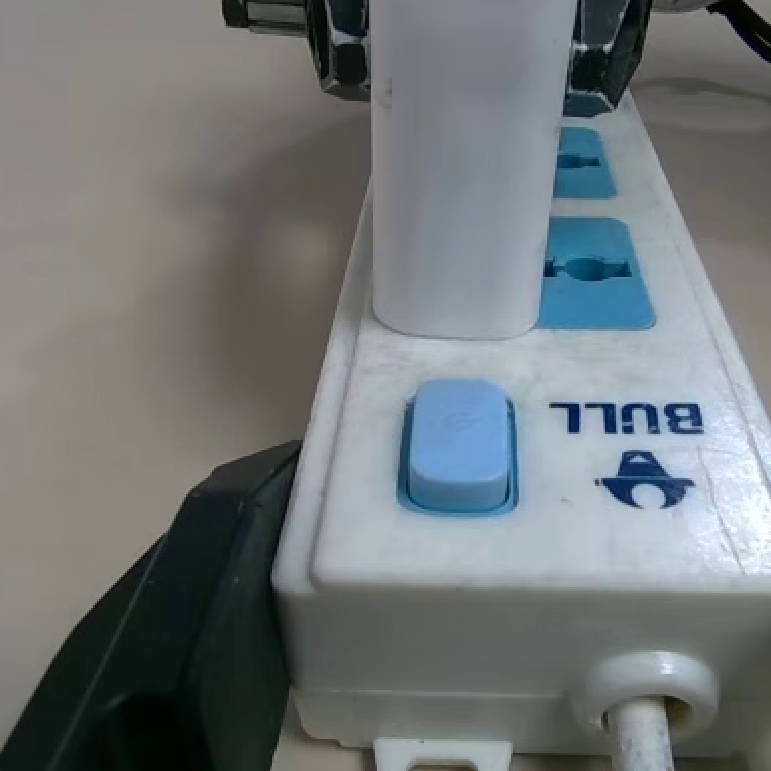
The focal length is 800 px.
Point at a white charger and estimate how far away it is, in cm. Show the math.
Location: (461, 140)
Edge pixels: (372, 128), (560, 128)
Size in pixels = 560 − 372 = 188 px
Real size ≈ 2.1 cm
Distance = focal length × real size / size in pixels = 800 × 2.1 / 188 = 8.9 cm
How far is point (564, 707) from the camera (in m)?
0.09
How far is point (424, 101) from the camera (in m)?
0.08
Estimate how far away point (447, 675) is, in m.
0.08
